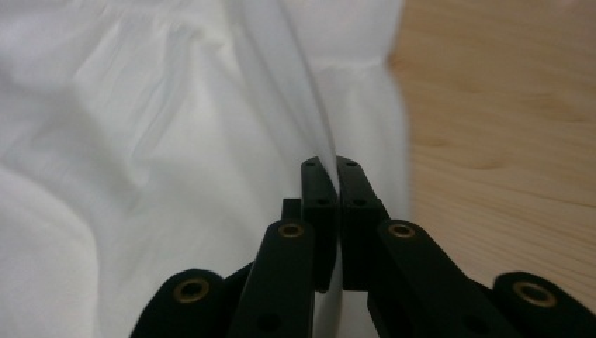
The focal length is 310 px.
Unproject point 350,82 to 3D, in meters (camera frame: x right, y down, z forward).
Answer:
(0.039, -0.063, 0.222)

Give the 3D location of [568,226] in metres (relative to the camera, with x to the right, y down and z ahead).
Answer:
(0.144, 0.030, 0.161)

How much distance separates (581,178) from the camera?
7.01 inches

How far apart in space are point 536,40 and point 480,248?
0.20 metres

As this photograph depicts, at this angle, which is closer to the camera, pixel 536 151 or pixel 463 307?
pixel 463 307

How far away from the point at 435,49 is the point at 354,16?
72 mm

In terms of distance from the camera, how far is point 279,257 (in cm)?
6.4

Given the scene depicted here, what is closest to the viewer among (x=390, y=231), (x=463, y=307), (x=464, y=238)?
(x=463, y=307)

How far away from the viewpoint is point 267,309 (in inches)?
2.00

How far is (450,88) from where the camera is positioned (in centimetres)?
21.8

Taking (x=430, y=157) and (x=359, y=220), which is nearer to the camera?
(x=359, y=220)

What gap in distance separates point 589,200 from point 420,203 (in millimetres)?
95

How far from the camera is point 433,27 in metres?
0.26

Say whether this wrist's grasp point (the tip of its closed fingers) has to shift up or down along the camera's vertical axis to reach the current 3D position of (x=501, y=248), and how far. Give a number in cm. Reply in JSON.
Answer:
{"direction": "down", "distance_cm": 3.4}

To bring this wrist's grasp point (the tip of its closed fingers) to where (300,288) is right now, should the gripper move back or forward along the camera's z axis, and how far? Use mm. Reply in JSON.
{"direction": "back", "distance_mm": 57}

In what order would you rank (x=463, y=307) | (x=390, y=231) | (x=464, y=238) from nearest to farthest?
(x=463, y=307) → (x=390, y=231) → (x=464, y=238)

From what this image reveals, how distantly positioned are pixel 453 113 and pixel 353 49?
3.54 inches

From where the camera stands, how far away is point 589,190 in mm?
173

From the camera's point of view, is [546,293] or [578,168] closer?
[546,293]

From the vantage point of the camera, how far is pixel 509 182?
17.6cm

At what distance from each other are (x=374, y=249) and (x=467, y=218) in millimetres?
116

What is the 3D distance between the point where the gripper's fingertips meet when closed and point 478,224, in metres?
0.10

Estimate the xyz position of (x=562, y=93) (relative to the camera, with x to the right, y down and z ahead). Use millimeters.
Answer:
(189, -53, 216)

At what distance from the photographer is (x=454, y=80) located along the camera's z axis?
0.22m

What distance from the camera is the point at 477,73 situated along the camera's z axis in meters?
0.23

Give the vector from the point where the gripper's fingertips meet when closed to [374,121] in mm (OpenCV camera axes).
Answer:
(42, -37, 89)

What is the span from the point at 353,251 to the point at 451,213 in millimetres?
111
